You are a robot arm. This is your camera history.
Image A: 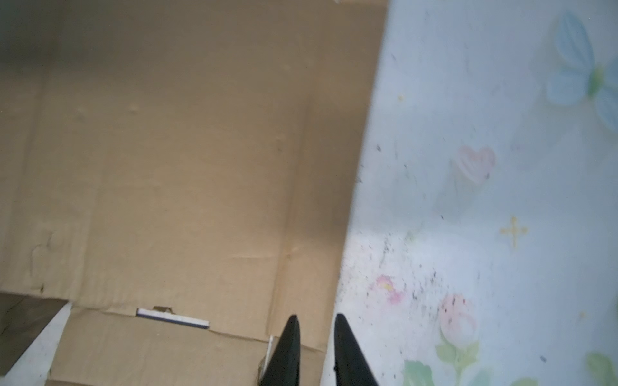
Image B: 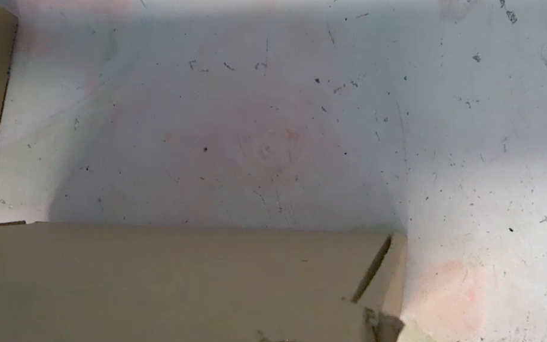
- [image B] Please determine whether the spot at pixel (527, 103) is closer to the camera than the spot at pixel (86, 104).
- Yep.
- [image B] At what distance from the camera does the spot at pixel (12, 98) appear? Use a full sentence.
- The image puts the spot at pixel (12, 98) at a depth of 39.8 cm.
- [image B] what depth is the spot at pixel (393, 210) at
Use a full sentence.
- From where the picture was taken, the spot at pixel (393, 210) is about 25.6 cm away.
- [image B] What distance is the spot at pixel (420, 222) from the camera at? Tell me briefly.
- The spot at pixel (420, 222) sits 24.8 cm from the camera.
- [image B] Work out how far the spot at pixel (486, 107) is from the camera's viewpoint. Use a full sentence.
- In camera coordinates, the spot at pixel (486, 107) has a depth of 24.4 cm.
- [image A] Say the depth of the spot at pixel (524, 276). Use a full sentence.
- From the look of it, the spot at pixel (524, 276) is 19.4 cm from the camera.
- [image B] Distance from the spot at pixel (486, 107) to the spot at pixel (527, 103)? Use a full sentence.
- The direct distance between the spot at pixel (527, 103) and the spot at pixel (486, 107) works out to 2.5 cm.
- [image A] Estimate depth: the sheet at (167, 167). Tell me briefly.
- The sheet at (167, 167) sits 17.9 cm from the camera.
